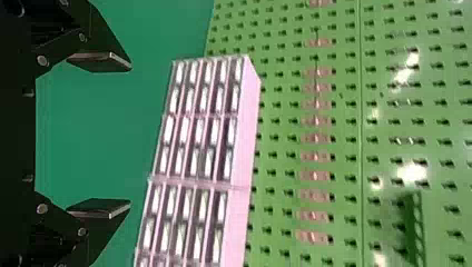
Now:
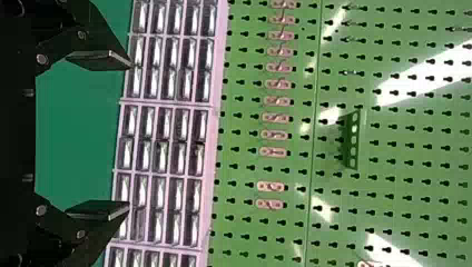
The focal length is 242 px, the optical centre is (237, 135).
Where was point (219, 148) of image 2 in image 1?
[250, 228]
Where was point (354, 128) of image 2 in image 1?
[417, 214]
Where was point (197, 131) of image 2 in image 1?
[216, 214]
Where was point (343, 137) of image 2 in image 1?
[404, 223]
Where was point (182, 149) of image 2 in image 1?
[199, 234]
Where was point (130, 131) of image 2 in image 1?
[154, 210]
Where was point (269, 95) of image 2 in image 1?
[305, 168]
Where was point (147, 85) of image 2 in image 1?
[173, 163]
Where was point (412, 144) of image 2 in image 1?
out of view
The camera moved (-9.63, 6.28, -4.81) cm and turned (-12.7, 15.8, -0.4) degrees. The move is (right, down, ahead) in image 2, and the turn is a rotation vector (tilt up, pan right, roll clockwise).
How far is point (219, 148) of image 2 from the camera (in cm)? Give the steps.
Same point in image 1: (250, 228)
Lens distortion: small
Without the rotation = (250, 228) rotated by (12.7, -15.8, 0.4) degrees = (183, 171)
Shift in x = 183 - 219 = -36 px
Pixels from centre = 183 - 237 = -54 px
Depth = (focal length * move right - pixels from centre * move ahead) / shift = (242 * (-9.63) - (-54) * (-4.81)) / (-36) = (-2330.46 - 259.74) / (-36) = -2590.2 / (-36) = 71.9 cm
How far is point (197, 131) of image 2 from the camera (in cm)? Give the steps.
Same point in image 1: (216, 214)
Lens distortion: small
Without the rotation = (216, 214) rotated by (12.7, -15.8, 0.4) degrees = (147, 160)
Shift in x = 147 - 197 = -50 px
Pixels from centre = 147 - 237 = -90 px
Depth = (focal length * move right - pixels from centre * move ahead) / shift = (242 * (-9.63) - (-90) * (-4.81)) / (-50) = (-2330.46 - 432.9) / (-50) = -2763.36 / (-50) = 55.3 cm
